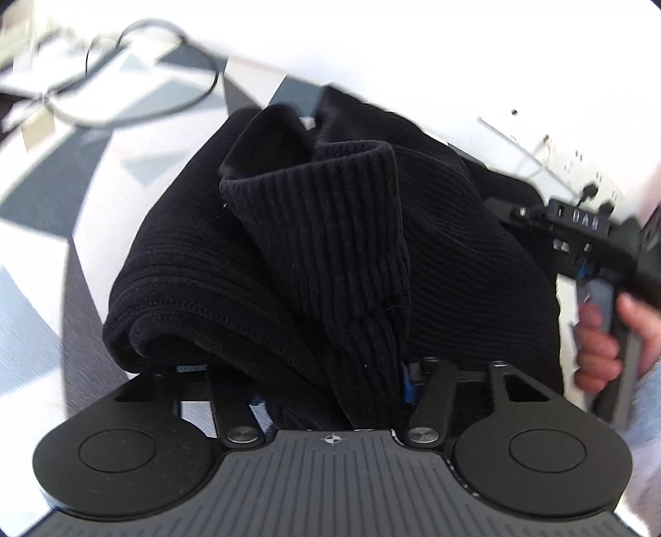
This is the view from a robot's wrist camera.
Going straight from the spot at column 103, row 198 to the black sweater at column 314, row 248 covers 20.6 centimeters.
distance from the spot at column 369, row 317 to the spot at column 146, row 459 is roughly 7.7 centimeters
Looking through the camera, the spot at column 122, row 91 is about 25.9 centimeters away.
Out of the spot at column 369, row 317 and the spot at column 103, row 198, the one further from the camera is the spot at column 103, row 198.
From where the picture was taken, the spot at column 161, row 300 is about 7.3 centimeters away.
